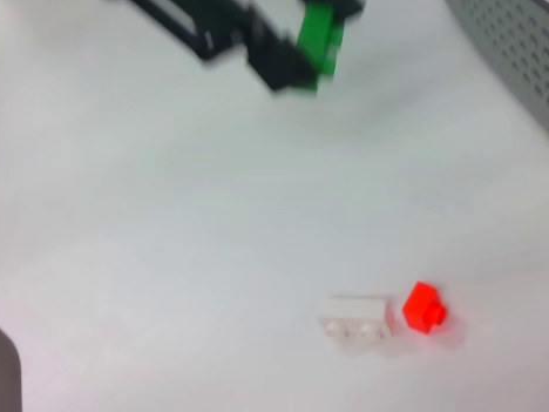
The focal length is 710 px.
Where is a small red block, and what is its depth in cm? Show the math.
Position in the image: (425, 312)
Opposite edges: (415, 328), (437, 290)
Span in the image = sqrt((437 - 415)**2 + (328 - 290)**2) = 44 px
Actual span ~ 1.9 cm
Distance from the camera = focal length * actual span / span in the image = 710 * 1.9 / 44 = 30.7 cm
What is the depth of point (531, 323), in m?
0.295
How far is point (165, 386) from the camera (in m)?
0.337
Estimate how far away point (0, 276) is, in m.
0.428
